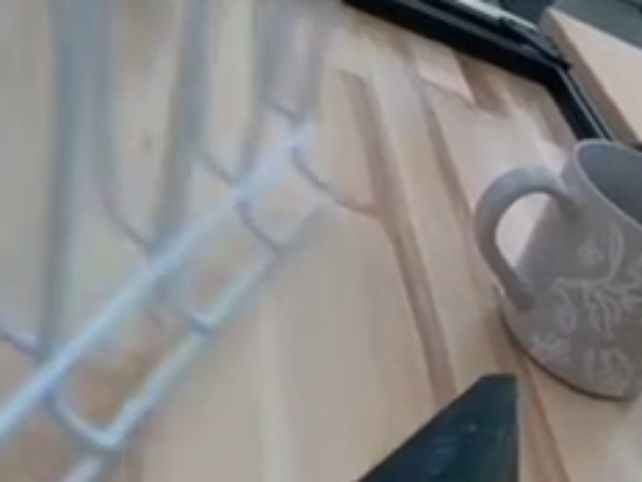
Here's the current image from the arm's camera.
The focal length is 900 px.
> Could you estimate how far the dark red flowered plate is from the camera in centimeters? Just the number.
not in the image
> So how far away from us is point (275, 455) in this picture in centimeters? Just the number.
31.9
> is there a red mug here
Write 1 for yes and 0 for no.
0
